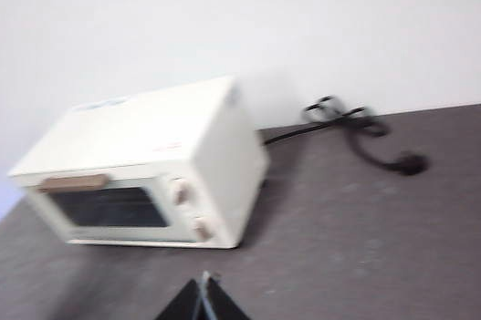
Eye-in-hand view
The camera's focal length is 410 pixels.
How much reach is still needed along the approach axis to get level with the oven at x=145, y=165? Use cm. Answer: I'd say 40.8 centimetres.
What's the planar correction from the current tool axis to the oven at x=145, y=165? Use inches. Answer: It's 2.9 inches left and 2.7 inches down in the gripper's frame.
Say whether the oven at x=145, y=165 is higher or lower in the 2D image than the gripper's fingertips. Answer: In the 2D image, the oven at x=145, y=165 appears higher than the gripper's fingertips.
